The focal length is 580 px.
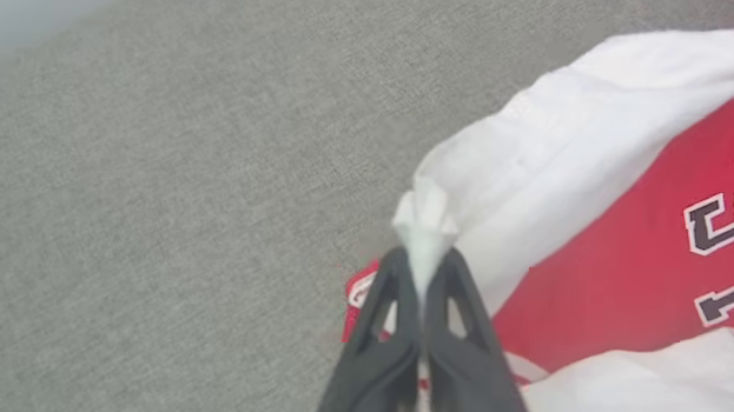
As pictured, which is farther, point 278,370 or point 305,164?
point 305,164

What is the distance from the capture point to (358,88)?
1.041 ft

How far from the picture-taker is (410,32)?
13.12 inches

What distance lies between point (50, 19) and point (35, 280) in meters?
0.342

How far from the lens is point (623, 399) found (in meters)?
0.215

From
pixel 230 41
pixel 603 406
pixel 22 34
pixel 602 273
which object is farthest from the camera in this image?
pixel 22 34

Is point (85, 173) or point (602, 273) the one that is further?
point (85, 173)

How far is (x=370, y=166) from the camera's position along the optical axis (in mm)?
292

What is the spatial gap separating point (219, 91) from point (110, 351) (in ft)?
0.481

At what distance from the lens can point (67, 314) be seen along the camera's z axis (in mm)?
279

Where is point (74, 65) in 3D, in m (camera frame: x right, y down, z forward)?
(-0.172, -0.084, 0.371)

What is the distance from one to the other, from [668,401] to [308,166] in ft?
0.647

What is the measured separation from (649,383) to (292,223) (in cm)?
17.4

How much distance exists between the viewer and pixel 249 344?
0.259 m

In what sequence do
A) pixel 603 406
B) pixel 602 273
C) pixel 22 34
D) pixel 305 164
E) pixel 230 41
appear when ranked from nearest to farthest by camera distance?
pixel 603 406 → pixel 602 273 → pixel 305 164 → pixel 230 41 → pixel 22 34

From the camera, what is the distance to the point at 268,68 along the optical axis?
33.6 centimetres

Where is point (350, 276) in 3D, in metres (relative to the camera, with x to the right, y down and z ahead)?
(-0.007, 0.032, 0.266)

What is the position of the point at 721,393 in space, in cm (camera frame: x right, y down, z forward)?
(14.2, 7.6, 21.0)

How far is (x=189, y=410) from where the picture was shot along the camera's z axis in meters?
0.250

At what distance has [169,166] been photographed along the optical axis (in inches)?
12.27

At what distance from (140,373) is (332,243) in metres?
0.099

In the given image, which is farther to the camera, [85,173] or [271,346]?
[85,173]

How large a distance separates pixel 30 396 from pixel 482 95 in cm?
25.2
